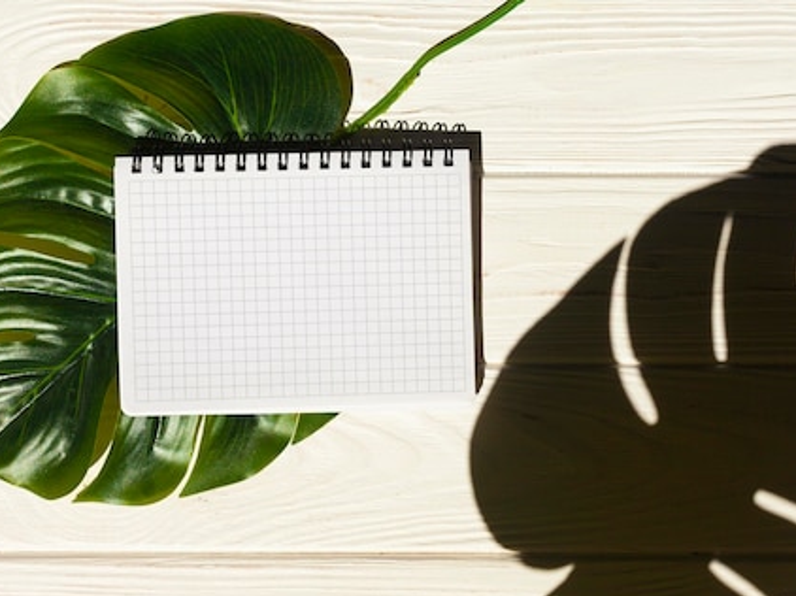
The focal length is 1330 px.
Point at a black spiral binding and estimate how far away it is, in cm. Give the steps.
Pixel: (312, 148)
Edges: (134, 155), (478, 144)
Size in the image = √((478 - 134)² + (155 - 144)²) = 344 px
True size ≈ 20.0 cm
Distance from the camera = focal length · true size / size in the image = 1330 · 20.0 / 344 = 77.3 cm
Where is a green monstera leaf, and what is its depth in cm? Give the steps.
Pixel: (66, 261)
Edges: (10, 480), (206, 16)
Size in the image = √((206 - 10)² + (480 - 16)²) = 504 px
True size ≈ 28.6 cm
Distance from the camera = focal length · true size / size in the image = 1330 · 28.6 / 504 = 75.5 cm
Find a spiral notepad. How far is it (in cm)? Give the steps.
Pixel: (298, 272)
Edges: (117, 295), (476, 249)
Size in the image = √((476 - 117)² + (295 - 249)²) = 362 px
True size ≈ 21.1 cm
Distance from the camera = focal length · true size / size in the image = 1330 · 21.1 / 362 = 77.5 cm
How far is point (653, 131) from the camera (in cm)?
79.5
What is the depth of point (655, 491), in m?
0.802
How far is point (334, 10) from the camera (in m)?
0.793
